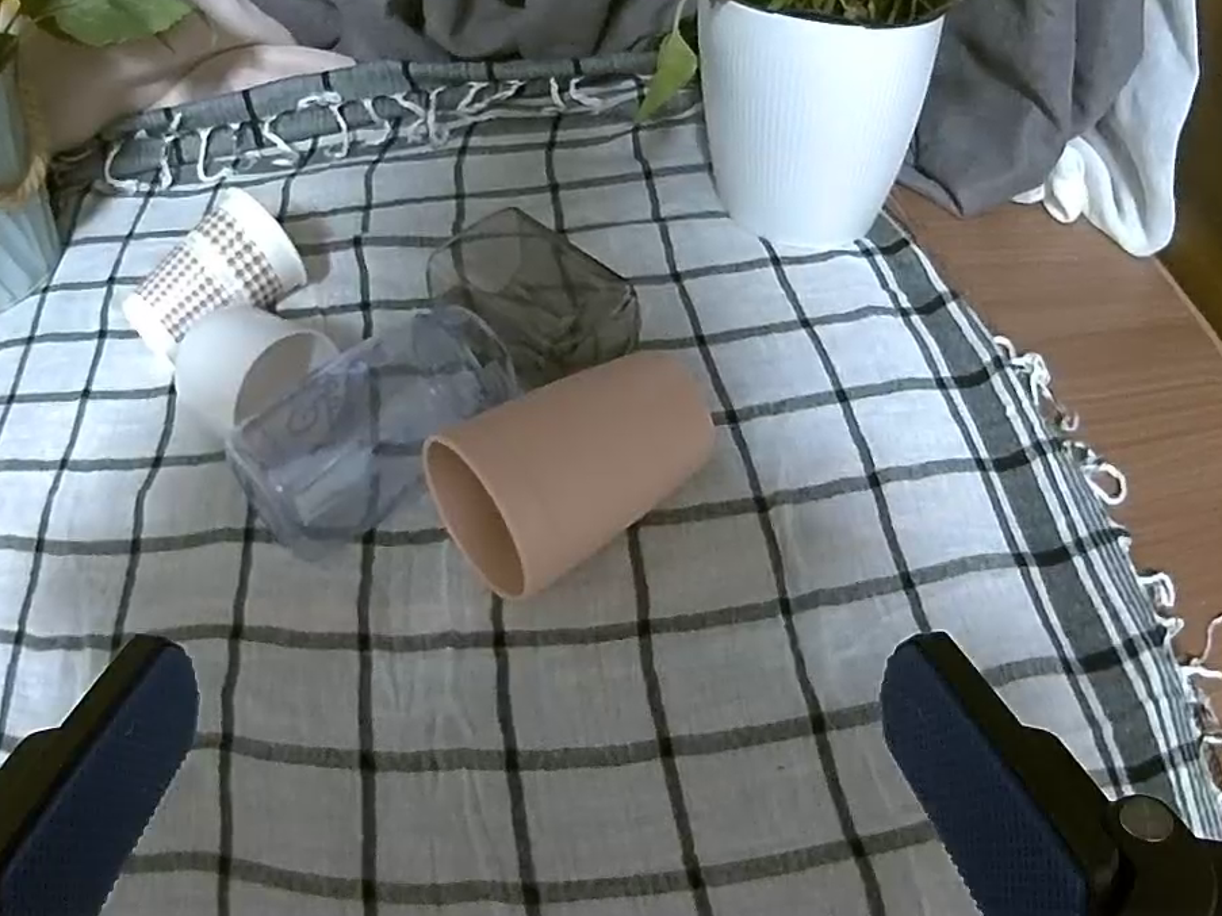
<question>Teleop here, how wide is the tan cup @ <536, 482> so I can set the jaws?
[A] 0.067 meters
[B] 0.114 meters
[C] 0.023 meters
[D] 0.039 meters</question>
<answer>A</answer>
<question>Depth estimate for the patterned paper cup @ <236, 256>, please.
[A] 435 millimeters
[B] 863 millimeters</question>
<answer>A</answer>
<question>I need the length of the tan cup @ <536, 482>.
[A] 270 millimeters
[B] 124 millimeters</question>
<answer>B</answer>
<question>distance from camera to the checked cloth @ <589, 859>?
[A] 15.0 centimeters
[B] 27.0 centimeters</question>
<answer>B</answer>
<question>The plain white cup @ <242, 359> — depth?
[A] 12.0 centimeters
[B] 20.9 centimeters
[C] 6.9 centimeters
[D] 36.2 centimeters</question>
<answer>D</answer>
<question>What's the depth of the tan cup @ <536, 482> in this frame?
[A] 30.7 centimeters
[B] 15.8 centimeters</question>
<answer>A</answer>
